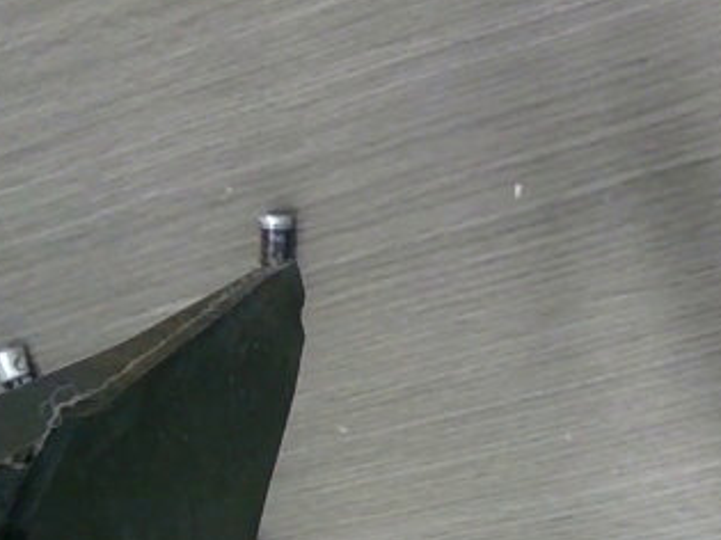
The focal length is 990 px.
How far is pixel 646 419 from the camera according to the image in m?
0.278

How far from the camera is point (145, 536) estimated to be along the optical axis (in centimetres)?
10.8

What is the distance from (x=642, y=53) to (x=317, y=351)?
0.134 m

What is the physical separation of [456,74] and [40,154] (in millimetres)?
145

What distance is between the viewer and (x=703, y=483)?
273mm

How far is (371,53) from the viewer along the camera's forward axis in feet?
0.989

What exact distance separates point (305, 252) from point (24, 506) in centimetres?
23.2

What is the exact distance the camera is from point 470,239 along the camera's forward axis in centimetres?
29.4

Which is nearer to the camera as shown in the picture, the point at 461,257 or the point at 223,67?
the point at 461,257

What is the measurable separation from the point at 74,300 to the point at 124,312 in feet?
0.062

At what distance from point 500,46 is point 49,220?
0.162 meters

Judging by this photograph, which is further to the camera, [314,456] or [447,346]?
[314,456]

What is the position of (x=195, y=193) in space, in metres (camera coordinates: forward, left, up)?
(0.330, 0.050, 0.025)

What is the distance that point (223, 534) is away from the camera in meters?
0.129

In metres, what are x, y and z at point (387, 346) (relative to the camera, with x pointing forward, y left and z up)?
(0.308, -0.010, -0.023)

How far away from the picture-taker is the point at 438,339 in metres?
0.301

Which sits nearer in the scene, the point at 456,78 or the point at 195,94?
the point at 456,78

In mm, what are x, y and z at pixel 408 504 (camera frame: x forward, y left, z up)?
(310, -16, -71)

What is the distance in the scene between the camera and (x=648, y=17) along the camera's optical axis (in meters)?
0.267

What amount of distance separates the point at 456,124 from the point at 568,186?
39 millimetres

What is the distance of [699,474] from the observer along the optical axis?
0.897ft
